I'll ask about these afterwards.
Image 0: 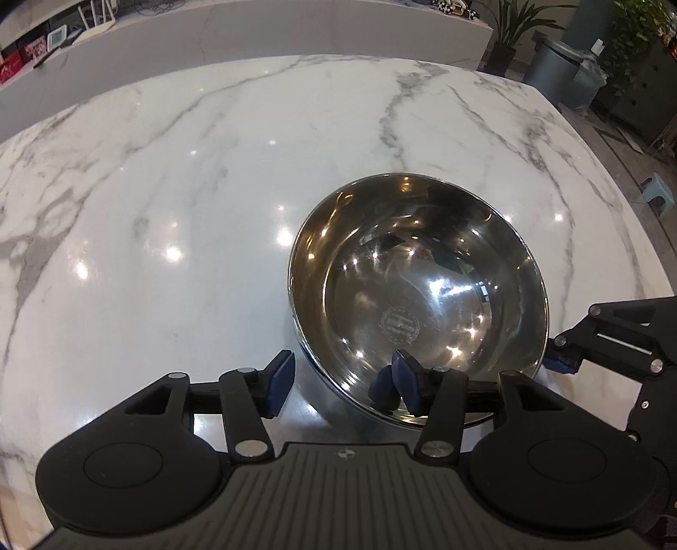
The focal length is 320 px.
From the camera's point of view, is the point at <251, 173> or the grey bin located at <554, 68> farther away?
grey bin located at <554, 68>
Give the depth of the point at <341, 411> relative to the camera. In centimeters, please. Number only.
17.1
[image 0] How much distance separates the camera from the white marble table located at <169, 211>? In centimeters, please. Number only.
21.4
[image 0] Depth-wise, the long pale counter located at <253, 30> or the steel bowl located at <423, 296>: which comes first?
steel bowl
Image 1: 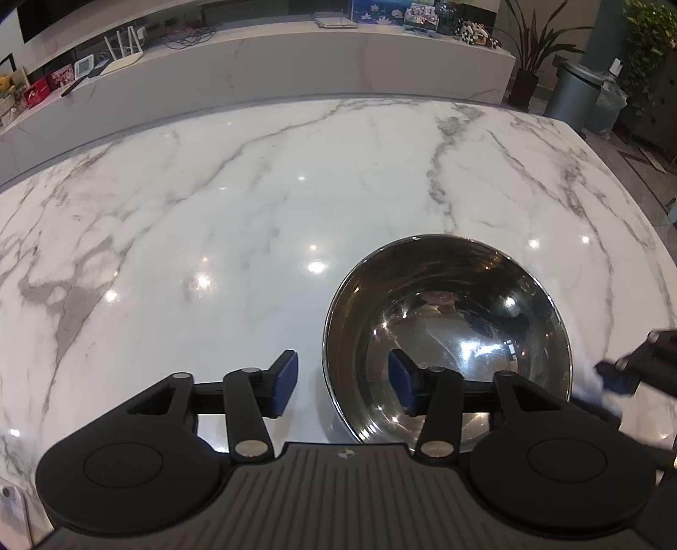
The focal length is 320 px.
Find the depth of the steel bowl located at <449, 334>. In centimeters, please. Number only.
17.5
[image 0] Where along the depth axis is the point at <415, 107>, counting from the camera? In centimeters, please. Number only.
32.2
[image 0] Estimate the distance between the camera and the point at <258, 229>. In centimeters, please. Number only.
21.7
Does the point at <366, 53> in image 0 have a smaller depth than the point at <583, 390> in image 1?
no
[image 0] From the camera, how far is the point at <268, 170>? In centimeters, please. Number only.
24.4
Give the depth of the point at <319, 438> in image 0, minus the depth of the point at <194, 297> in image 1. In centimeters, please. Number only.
-5.5
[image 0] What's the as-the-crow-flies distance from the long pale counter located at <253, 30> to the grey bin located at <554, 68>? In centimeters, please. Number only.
144.9
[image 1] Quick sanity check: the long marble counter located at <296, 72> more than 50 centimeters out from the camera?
yes
